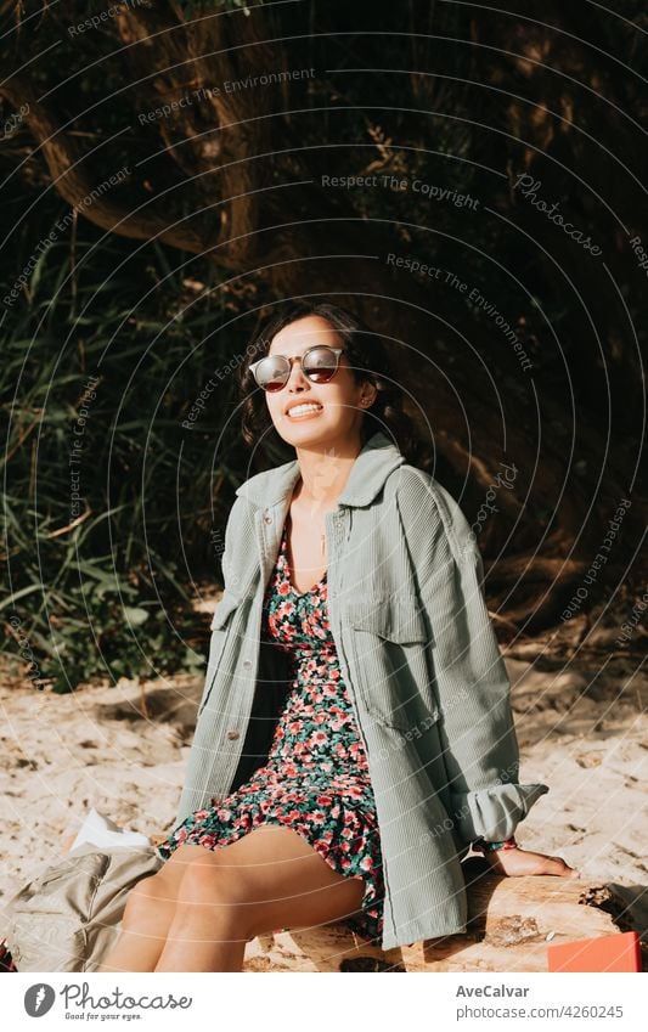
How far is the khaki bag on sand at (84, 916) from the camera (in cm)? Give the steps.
Endpoints: (15, 969), (155, 851)
Actual size ≈ 39.6 cm
Size in pixels = √((155 - 15)² + (969 - 851)²) = 183 px
Focal length ≈ 1230 px
Depth = focal length · actual size / size in pixels = 1230 · 39.6 / 183 = 266.2 cm
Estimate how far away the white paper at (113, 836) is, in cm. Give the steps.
Endpoints: (70, 847), (151, 845)
Actual size ≈ 19.4 cm
Size in pixels = √((151 - 70)² + (847 - 845)²) = 81 px
Depth = focal length · actual size / size in pixels = 1230 · 19.4 / 81 = 294.6 cm
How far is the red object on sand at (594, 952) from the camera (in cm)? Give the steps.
Endpoints: (546, 952), (640, 952)
Actual size ≈ 17.9 cm
Size in pixels = 640 - 546 = 94 px
Depth = focal length · actual size / size in pixels = 1230 · 17.9 / 94 = 234.2 cm
